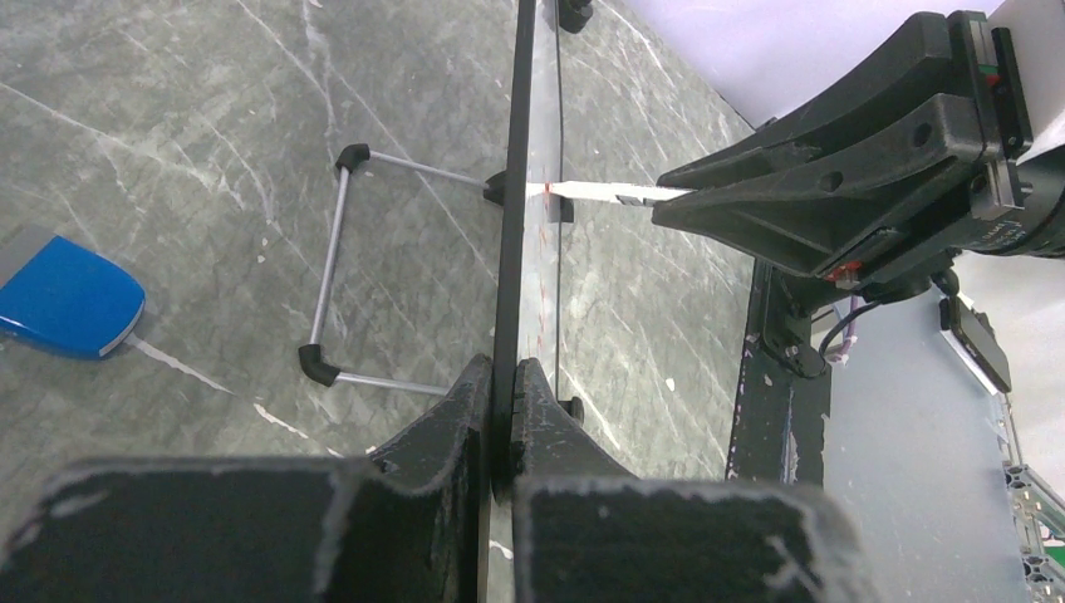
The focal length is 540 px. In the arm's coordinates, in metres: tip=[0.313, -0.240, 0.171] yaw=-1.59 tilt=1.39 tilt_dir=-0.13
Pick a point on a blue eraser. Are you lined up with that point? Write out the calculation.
Blue eraser: pixel (72, 298)
Spot straight below the gripper: (348, 464)
Gap right in the picture ≈ -0.129 m
Gap up in the picture ≈ 0.051 m
Picture right, in the arm's axes = (cos(yaw), sin(yaw)) = (cos(-1.59), sin(-1.59)) = (-0.019, -1.000)
Picture up, in the arm's axes = (-sin(yaw), cos(yaw)) = (1.000, -0.019)
Move = gap right × picture right + gap up × picture up = -0.129 × (-0.019, -1.000) + 0.051 × (1.000, -0.019) = (0.053, 0.128) m
New position = tip + move = (0.313, -0.240) + (0.053, 0.128) = (0.366, -0.112) m
Distance to move = √(0.053² + 0.128²) = 0.139 m
Lined up (within 0.02 m)? 0.139 ≥ 0.02, so no
